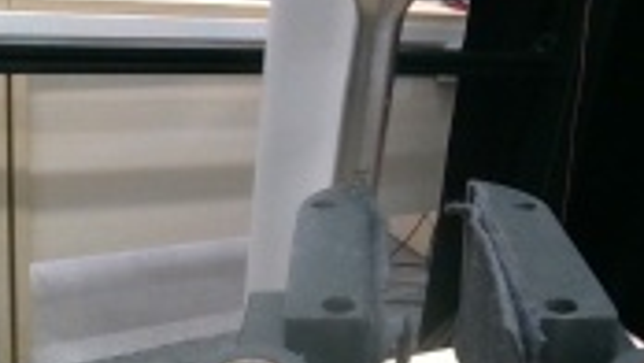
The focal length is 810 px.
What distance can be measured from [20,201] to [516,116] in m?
0.891

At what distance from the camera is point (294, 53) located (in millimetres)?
135

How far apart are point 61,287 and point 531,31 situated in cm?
100.5

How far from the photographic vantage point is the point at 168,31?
4.515 feet

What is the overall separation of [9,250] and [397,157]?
85.2 centimetres

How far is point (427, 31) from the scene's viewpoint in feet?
5.124

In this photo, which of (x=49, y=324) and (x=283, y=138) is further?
(x=49, y=324)

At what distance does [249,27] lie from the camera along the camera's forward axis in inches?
57.93

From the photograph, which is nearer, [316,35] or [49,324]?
[316,35]

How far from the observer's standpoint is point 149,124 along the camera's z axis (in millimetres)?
1499

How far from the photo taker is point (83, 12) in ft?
4.379

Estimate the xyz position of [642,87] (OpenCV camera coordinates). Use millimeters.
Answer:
(575, -169, 1427)

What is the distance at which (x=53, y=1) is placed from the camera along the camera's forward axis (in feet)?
4.302

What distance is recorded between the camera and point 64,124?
1416 mm

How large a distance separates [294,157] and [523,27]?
4.297 ft

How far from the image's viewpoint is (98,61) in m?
1.022

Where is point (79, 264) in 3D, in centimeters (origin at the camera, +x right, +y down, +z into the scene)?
(-46.7, 16.1, 155.7)

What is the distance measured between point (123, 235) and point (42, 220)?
159 mm

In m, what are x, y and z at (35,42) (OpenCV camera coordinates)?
(-0.347, -0.168, 0.984)

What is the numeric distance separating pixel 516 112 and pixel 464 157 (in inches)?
4.76
